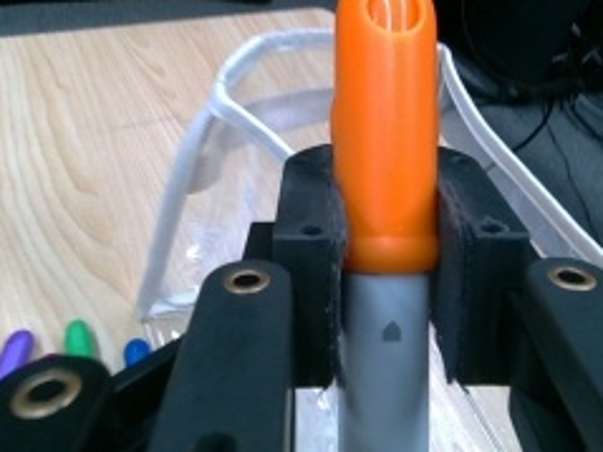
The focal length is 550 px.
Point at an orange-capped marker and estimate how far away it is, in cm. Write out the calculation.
Position in the image: (382, 119)
Endpoints: (331, 121), (437, 121)
Span in the image = 437 - 331 = 106 px
True span ~ 1.8 cm
Depth = focal length * true span / span in the image = 550 * 1.8 / 106 = 9.3 cm
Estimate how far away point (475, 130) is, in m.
0.266
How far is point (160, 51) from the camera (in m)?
0.569
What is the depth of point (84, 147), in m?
0.460
